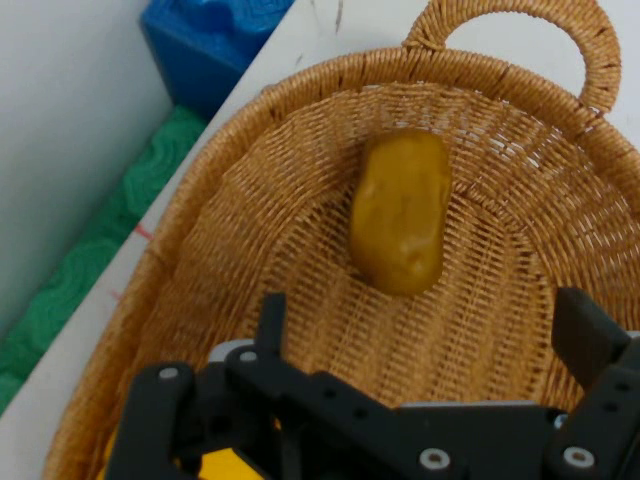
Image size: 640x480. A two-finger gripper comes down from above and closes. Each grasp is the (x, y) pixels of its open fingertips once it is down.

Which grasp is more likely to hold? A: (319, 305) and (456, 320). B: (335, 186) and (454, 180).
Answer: B

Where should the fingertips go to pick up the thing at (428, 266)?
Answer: [[328, 210], [460, 223]]

